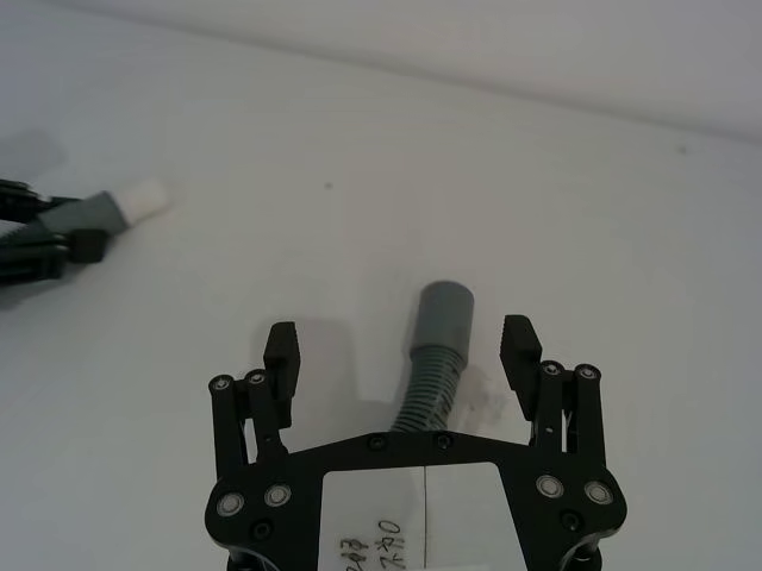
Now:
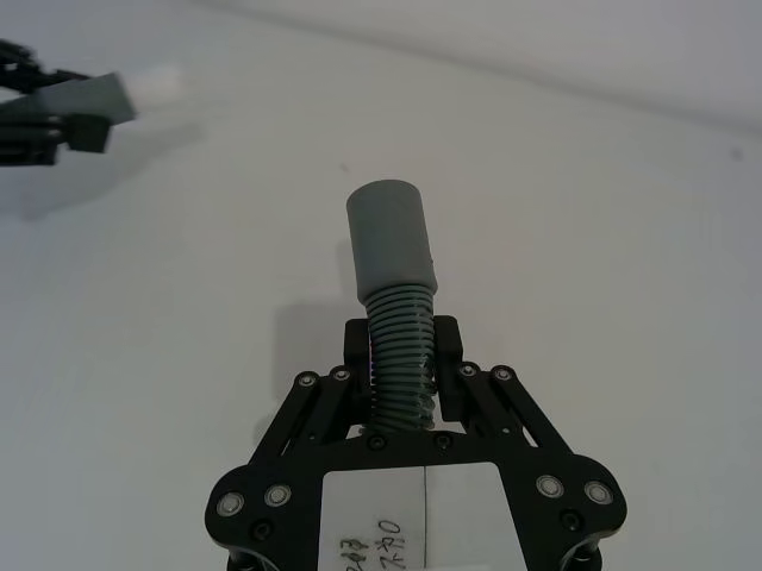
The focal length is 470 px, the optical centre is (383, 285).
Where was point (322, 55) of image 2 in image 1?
[343, 123]
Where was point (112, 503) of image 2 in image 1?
[175, 509]
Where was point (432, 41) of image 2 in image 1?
[439, 114]
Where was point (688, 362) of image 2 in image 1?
[662, 394]
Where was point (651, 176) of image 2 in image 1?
[628, 236]
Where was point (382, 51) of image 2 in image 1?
[396, 122]
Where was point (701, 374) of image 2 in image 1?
[673, 404]
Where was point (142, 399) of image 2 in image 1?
[197, 419]
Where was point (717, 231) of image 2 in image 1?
[683, 284]
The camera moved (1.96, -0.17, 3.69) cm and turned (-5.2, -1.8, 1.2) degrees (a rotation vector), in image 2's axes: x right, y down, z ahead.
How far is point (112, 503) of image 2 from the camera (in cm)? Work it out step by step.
Match in image 1: (175, 509)
Lens distortion: small
Corrected for the turn = (175, 509) rotated by (5.2, 1.8, -1.2) degrees = (204, 460)
Shift in x = 204 - 112 = 92 px
Pixels from centre = 204 - 383 = -179 px
Depth = (focal length * move right - pixels from centre * move ahead) / shift = (470 * 1.96 - (-179) * 3.69) / 92 = (921.2 - (-660.51)) / 92 = 1581.71 / 92 = 17.2 cm
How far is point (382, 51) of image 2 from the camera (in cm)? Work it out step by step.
Match in image 1: (396, 122)
Lens distortion: small
Corrected for the turn = (396, 122) rotated by (5.2, 1.8, -1.2) degrees = (408, 72)
Shift in x = 408 - 382 = 26 px
Pixels from centre = 408 - 383 = 25 px
Depth = (focal length * move right - pixels from centre * move ahead) / shift = (470 * 1.96 - 25 * 3.69) / 26 = (921.2 - 92.25) / 26 = 828.95 / 26 = 31.9 cm
